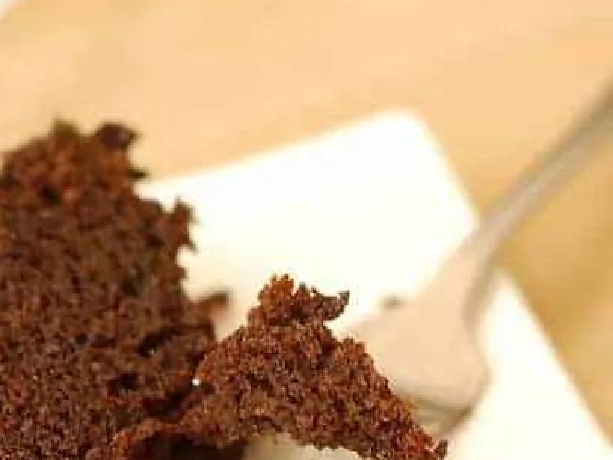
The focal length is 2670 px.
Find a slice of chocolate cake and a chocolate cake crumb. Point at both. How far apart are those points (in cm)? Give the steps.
Slice of chocolate cake: at (62, 397), depth ≈ 45.9 cm
Chocolate cake crumb: at (304, 388), depth ≈ 44.6 cm
Gap in the image plane ≈ 4.1 cm
Depth gap = 45.9 − 44.6 = 1.3 cm
Distance = √(gap in the image plane² + depth gap²) = √(4.1² + 1.3²) = 4.3 cm
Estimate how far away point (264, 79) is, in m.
0.579
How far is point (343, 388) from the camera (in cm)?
44.4
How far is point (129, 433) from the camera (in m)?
0.451
